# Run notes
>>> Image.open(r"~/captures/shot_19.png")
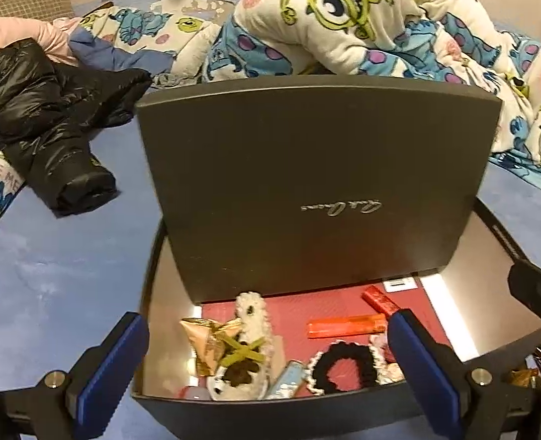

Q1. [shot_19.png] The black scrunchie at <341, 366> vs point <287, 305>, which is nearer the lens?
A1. The black scrunchie at <341, 366>

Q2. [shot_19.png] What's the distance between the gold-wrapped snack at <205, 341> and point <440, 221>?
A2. 25.4 cm

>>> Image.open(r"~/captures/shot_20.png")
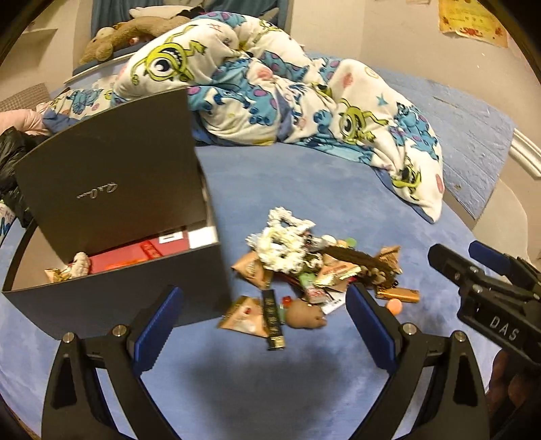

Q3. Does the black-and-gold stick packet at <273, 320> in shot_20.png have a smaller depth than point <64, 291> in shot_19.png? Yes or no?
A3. Yes

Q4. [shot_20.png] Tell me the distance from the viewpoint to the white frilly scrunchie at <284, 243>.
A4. 27.0 cm

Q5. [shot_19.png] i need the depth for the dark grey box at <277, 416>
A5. 14.6 cm

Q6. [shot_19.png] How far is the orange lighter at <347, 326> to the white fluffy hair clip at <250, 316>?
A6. 9.6 cm

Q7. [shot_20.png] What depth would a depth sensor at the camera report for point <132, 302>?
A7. 16.1 cm

